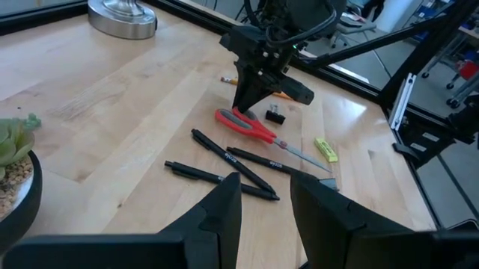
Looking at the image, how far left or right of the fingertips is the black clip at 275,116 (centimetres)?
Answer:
Right: 4.8 cm
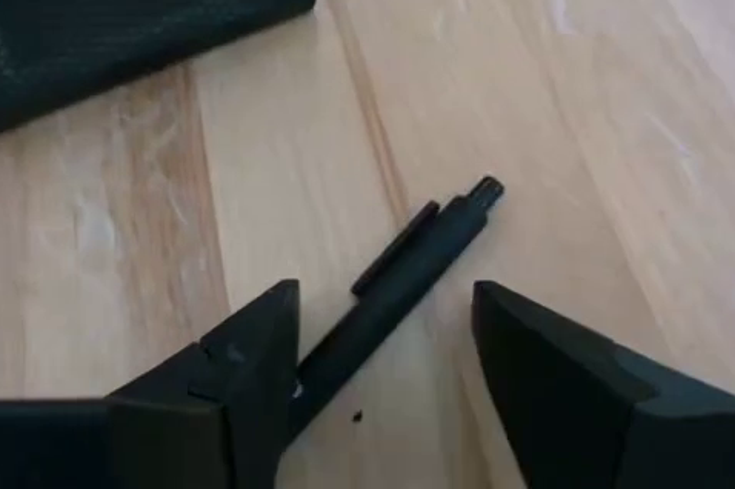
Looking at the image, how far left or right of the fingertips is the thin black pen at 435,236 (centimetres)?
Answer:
Right: 1.2 cm
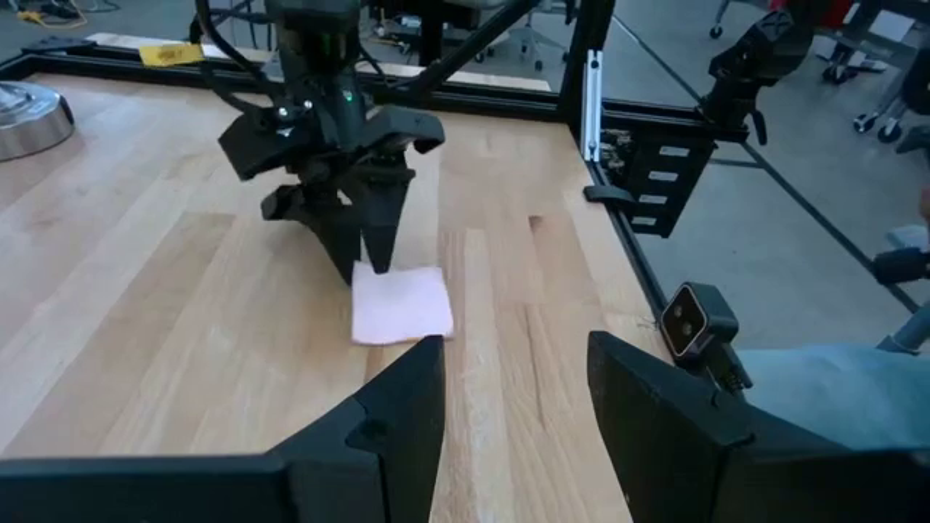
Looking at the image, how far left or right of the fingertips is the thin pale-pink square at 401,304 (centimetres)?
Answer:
Left: 6.4 cm
